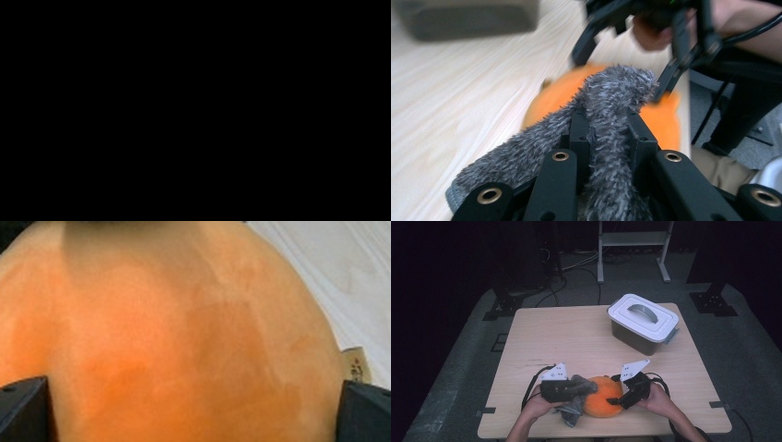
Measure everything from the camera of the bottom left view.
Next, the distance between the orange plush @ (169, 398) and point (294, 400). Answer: 3.0cm
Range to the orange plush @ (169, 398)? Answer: 8.0cm
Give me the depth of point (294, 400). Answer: 9.0cm
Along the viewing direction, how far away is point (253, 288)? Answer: 9.5cm
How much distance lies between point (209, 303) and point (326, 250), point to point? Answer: 18.2cm
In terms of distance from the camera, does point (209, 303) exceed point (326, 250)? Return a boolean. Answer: False
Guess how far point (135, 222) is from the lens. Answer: 9.8cm
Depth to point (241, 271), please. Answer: 9.6cm
